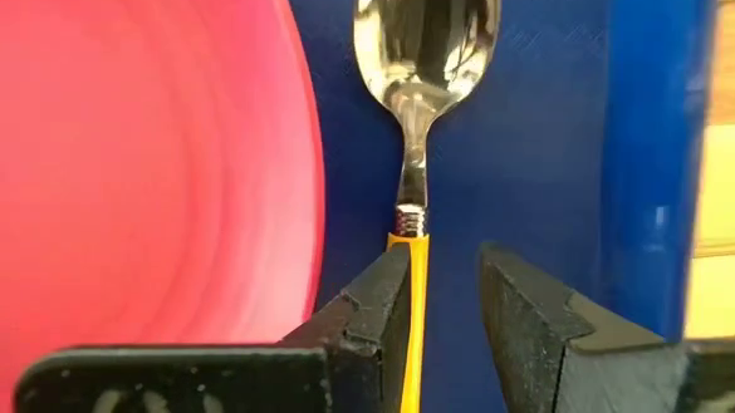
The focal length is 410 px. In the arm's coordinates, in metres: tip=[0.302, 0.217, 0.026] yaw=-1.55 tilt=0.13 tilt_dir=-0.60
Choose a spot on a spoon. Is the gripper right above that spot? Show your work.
Spoon: at (427, 37)
Where the gripper would land: (433, 220)
Error right in the picture ≈ -0.003 m
Error up in the picture ≈ 0.058 m
Picture right, in the arm's axes = (cos(yaw), sin(yaw)) = (cos(-1.55), sin(-1.55)) = (0.021, -1.000)
Picture up, in the arm's axes = (-sin(yaw), cos(yaw)) = (1.000, 0.021)
Move = error right · picture right + error up · picture up = -0.003 · (0.021, -1.000) + 0.058 · (1.000, 0.021) = (0.058, 0.004) m
New position = tip + move = (0.302, 0.217) + (0.058, 0.004) = (0.360, 0.221) m
Length of the move = √(0.058² + 0.004²) = 0.058 m
Lined up (within 0.02 m)? 0.058 ≥ 0.02, so no
